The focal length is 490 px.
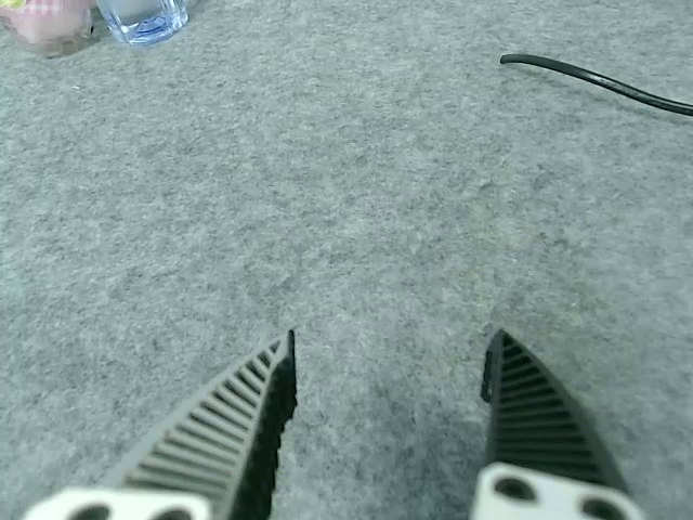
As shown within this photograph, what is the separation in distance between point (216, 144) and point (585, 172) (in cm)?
20.5

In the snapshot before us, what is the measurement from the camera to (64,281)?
0.242m

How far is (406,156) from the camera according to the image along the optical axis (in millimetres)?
269

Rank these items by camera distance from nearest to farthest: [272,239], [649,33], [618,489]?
[618,489] < [272,239] < [649,33]

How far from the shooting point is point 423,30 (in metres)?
0.341

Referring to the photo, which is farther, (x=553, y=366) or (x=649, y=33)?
(x=649, y=33)

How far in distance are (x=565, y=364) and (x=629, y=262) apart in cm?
6.0

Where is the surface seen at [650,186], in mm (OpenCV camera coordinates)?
(149, -36, 239)

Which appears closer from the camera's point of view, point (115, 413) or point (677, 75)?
point (115, 413)

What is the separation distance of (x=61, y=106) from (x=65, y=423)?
0.761ft

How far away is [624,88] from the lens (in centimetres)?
25.6

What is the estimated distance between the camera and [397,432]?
182mm

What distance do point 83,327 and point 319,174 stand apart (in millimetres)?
138

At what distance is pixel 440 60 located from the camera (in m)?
0.319

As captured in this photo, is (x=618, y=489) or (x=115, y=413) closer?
(x=618, y=489)

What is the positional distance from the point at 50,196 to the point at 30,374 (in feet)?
0.374

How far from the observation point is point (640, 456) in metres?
0.169

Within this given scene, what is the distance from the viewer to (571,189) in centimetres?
24.3

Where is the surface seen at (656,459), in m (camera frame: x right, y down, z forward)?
(0.107, 0.068, 0.168)

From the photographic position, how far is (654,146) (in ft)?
0.836

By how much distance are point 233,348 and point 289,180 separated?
0.332ft

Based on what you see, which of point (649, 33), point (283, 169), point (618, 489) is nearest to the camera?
point (618, 489)

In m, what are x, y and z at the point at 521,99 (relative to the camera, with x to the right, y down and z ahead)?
(0.104, -0.095, 0.287)
